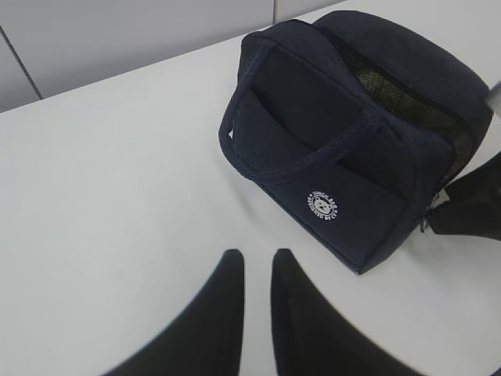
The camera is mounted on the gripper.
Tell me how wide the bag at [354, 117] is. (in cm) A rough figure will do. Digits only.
21
